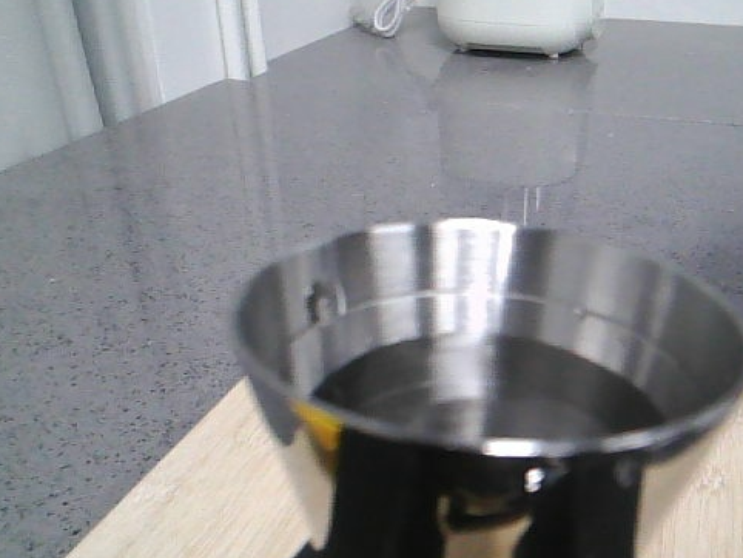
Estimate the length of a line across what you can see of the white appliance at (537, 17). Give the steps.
Real size ~ 20.7 cm
Edge pixels: (438, 17), (600, 17)
Apparent size = 600 - 438 = 162 px
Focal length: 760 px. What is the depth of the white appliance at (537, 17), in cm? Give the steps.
Depth = focal length * real size / apparent size = 760 * 20.7 / 162 = 97.1 cm
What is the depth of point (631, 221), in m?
0.531
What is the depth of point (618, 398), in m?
0.097
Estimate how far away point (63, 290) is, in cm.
42.6
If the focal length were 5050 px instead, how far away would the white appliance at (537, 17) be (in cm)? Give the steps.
Depth = focal length * real size / apparent size = 5050 * 20.7 / 162 = 645.3 cm
